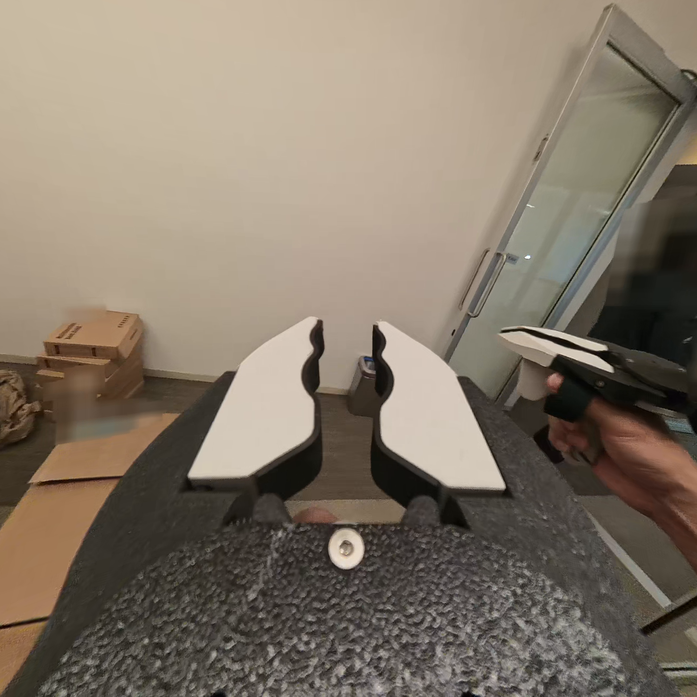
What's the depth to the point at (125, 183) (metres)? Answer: 1.387
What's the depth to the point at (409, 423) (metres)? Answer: 0.077
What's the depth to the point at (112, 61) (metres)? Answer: 1.186
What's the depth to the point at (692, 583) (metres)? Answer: 1.654
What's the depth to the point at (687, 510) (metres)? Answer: 0.214
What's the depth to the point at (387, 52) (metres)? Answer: 1.338
